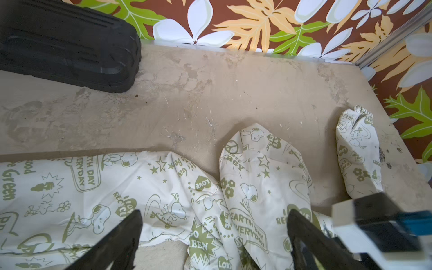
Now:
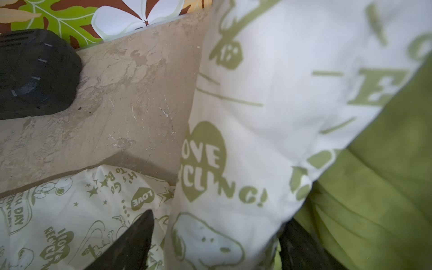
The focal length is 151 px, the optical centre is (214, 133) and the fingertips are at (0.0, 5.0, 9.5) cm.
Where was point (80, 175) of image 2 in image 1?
[142, 154]
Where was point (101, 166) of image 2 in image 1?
[172, 153]
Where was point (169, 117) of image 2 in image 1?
[212, 127]
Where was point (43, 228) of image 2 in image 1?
[112, 192]
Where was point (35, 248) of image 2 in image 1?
[110, 206]
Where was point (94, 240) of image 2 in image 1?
[154, 209]
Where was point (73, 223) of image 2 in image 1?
[134, 192]
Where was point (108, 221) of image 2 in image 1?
[164, 196]
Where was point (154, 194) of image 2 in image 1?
[211, 182]
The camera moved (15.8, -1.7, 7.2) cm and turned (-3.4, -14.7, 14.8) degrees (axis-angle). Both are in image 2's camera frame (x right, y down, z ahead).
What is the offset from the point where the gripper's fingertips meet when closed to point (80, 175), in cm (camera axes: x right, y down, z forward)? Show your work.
Match in image 1: (142, 154)
Lens distortion: small
With the camera's turn undone = (142, 154) rotated by (3.4, 14.7, -14.8) degrees = (191, 155)
Disparity in x = 191 - 80 = 111 px
Pixels from centre = 191 - 214 = -23 px
Depth = (focal length · move right - pixels from centre · move ahead) / disparity = (151 · 15.8 - (-23) · 7.2) / 111 = (2385.8 - (-165.6)) / 111 = 2551.4 / 111 = 23.0 cm
Right of the camera ≈ -20.4 cm
Down from the camera ≈ 6.0 cm
From the fingertips = (right, down, depth) - fingertips = (-20.4, 6.0, 23.0) - (0.0, 5.0, 9.5) = (-20.4, 1.0, 13.5) cm
Between the fingers? no
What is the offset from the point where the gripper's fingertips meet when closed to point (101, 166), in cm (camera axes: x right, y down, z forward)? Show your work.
Match in image 1: (172, 153)
Lens distortion: small
With the camera's turn undone = (172, 153) rotated by (3.4, 14.7, -14.8) degrees = (217, 148)
Disparity in x = 217 - 101 = 116 px
Pixels from centre = 217 - 214 = 3 px
Depth = (focal length · move right - pixels from centre · move ahead) / disparity = (151 · 15.8 - 3 · 7.2) / 116 = (2385.8 - 21.6) / 116 = 2364.2 / 116 = 20.4 cm
Right of the camera ≈ -15.4 cm
Down from the camera ≈ 4.2 cm
From the fingertips = (right, down, depth) - fingertips = (-15.4, 4.2, 20.4) - (0.0, 5.0, 9.5) = (-15.4, -0.8, 10.9) cm
Between the fingers? no
